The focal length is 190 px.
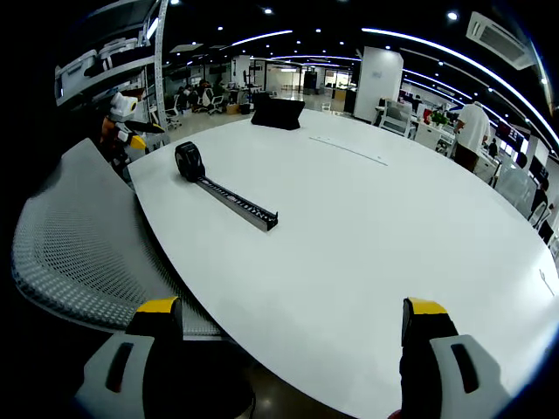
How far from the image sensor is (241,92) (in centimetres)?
401.7

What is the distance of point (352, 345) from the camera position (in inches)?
6.26

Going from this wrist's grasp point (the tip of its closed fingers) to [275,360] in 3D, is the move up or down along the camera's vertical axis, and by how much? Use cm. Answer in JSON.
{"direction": "down", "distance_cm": 8.9}

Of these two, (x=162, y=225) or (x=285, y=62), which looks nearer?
(x=162, y=225)

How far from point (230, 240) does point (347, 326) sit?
0.201 m

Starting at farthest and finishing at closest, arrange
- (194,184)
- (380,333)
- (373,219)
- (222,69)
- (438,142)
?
(222,69) → (438,142) → (194,184) → (373,219) → (380,333)

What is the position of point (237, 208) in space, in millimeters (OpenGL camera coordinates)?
(-86, 11, -315)

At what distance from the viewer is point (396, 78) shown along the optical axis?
135.03 inches

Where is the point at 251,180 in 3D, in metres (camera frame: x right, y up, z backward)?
(-0.076, 0.076, -0.399)

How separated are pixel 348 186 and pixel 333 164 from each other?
0.359 ft

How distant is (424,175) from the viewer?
0.503 meters

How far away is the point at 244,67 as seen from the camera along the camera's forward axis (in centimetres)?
447.5

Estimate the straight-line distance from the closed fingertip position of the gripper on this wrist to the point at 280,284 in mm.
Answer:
98

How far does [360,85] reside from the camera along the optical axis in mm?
4113

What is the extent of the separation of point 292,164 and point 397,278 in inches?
14.19

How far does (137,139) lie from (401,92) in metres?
6.194

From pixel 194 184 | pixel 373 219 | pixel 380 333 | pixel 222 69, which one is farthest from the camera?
pixel 222 69

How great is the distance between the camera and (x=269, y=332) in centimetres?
17.2

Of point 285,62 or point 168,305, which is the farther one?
point 285,62

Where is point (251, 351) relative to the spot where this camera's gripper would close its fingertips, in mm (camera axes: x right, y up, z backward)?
(-41, -82, -28)

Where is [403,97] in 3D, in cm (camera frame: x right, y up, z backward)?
(345.0, 347.6, -385.5)

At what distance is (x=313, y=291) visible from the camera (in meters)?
0.213

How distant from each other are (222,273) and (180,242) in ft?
0.314

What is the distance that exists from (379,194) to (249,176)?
0.990 ft

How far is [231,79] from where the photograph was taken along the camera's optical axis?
4.463 meters

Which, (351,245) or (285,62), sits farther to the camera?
(285,62)

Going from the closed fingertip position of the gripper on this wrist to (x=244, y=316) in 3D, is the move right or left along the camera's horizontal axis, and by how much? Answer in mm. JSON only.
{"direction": "left", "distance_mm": 51}
